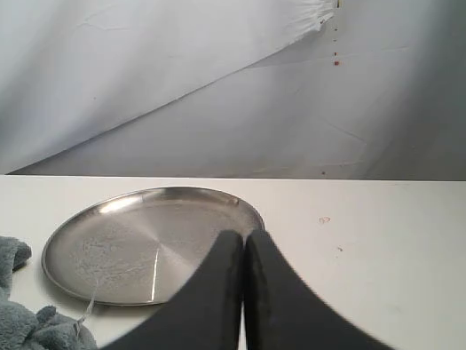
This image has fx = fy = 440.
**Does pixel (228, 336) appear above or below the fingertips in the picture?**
In the picture, pixel (228, 336) is below the fingertips.

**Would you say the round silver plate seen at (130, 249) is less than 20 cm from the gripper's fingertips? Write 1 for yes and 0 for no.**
0

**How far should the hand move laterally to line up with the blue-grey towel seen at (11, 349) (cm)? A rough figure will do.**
From here, 16 cm to the left.

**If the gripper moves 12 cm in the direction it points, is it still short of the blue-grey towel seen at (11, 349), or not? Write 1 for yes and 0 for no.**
1

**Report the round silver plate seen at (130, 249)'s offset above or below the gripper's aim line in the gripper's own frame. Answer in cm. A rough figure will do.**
It's 21 cm down.

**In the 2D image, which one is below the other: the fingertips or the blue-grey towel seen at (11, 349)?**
In the 2D image, the blue-grey towel seen at (11, 349) is below the fingertips.

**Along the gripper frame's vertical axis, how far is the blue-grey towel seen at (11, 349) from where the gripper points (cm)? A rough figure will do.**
Offset is 16 cm down.

